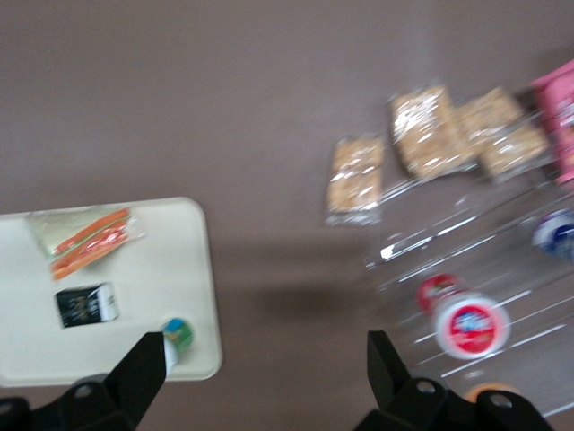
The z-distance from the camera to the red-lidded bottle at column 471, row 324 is 293 millimetres.
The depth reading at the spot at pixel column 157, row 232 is 494 millimetres.
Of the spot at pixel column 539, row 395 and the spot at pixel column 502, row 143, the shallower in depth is the spot at pixel column 502, row 143.
